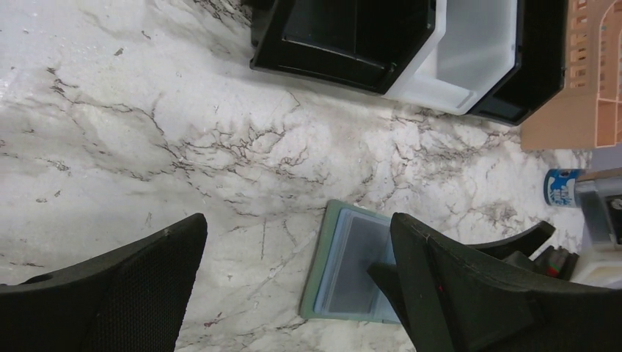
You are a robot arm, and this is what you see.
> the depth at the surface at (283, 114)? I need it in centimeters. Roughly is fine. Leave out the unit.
25
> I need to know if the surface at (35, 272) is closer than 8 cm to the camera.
No.
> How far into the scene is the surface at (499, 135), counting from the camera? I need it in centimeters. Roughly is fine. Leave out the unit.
44
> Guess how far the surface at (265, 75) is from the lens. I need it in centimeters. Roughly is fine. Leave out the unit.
24
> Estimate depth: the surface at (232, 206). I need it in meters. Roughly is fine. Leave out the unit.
0.23
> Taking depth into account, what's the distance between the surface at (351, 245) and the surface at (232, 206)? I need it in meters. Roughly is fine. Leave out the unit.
0.11
